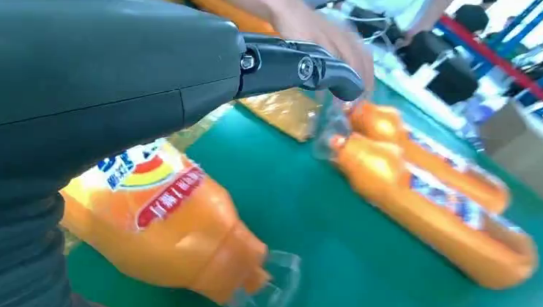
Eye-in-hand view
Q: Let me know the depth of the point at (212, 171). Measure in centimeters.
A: About 29.8 centimeters.
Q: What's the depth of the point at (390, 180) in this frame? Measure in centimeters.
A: About 34.3 centimeters.
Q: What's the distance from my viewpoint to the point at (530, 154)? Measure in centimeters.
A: About 67.3 centimeters.
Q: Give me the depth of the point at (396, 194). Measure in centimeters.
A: About 34.2 centimeters.
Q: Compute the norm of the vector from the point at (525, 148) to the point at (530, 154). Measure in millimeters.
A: About 17 millimeters.
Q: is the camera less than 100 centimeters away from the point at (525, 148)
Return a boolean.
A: True
